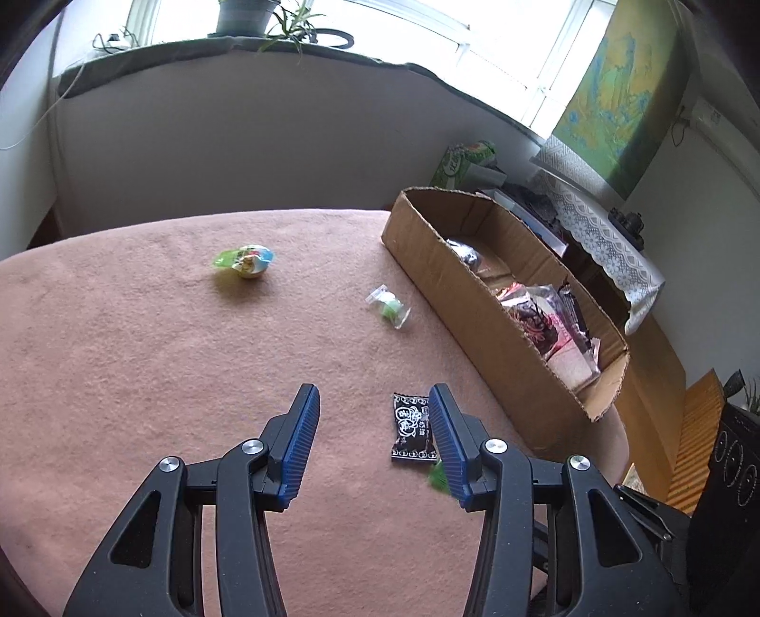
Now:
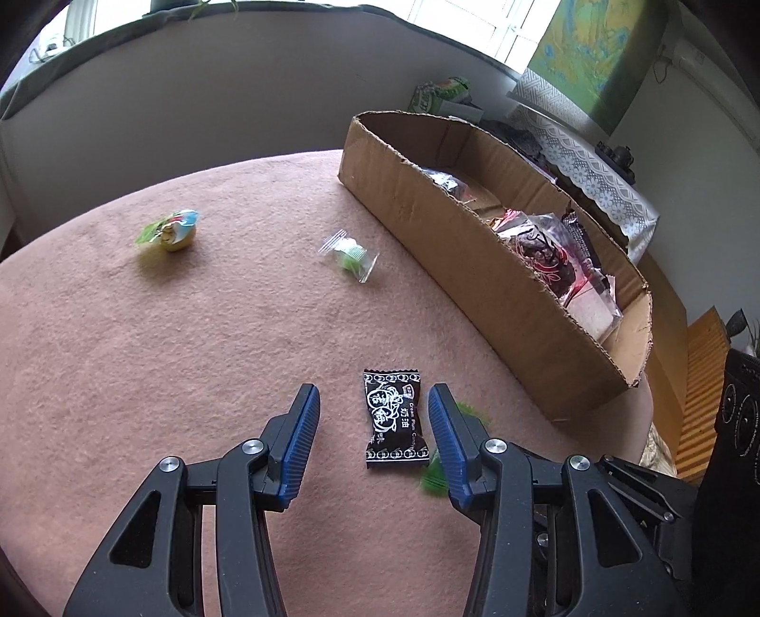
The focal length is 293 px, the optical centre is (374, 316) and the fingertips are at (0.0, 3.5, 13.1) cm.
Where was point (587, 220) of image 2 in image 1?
[580, 292]
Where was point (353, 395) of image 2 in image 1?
[384, 410]
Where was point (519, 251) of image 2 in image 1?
[516, 316]
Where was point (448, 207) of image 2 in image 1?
[467, 278]
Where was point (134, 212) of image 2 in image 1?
[206, 235]
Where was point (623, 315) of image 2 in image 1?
[603, 372]
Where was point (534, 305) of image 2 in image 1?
[522, 357]
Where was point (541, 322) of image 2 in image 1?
[526, 370]
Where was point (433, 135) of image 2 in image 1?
[461, 208]
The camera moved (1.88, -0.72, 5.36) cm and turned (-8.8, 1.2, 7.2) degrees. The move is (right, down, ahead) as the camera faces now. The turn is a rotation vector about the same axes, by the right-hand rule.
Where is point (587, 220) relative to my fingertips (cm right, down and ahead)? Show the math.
Same point in image 1: (580, 292)
Lens distortion: too large to triangulate
Depth by eye ≈ 21.2 cm
Right of the camera ≈ 20.1 cm
Down from the camera ≈ -9.0 cm
From the fingertips = (right, down, depth) − fingertips = (20.1, -9.0, 21.2) − (0.0, 3.5, 13.1) = (20.1, -12.5, 8.1) cm
Between the fingers? no
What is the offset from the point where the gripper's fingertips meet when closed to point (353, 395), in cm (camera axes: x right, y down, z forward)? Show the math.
Same point in image 1: (384, 410)
Lens distortion: small
Without the rotation = (384, 410) rotated by (8.8, -1.2, -7.2) degrees = (386, 361)
Shift in y = 361 − 395 = -34 px
Pixels from centre = 361 − 316 = 45 px
Depth = (focal length × move down − pixels from centre × move ahead) ÷ shift = (293 × (-0.72) − 45 × 5.36) ÷ (-34) = (-210.96 − 241.2) ÷ (-34) = -452.16 ÷ (-34) = 13.3 cm
Right of the camera = (x − centre x) × depth ÷ focal length = (353 − 374) × 13.3 ÷ 293 = -1.0 cm
Down from the camera = (y − centre y) × depth ÷ focal length = (395 − 316) × 13.3 ÷ 293 = 3.6 cm
From the fingertips = (right, down, depth) − fingertips = (-1.0, 3.6, 13.3) − (0.0, 3.5, 13.1) = (-1.0, 0.1, 0.2) cm
Between the fingers? yes
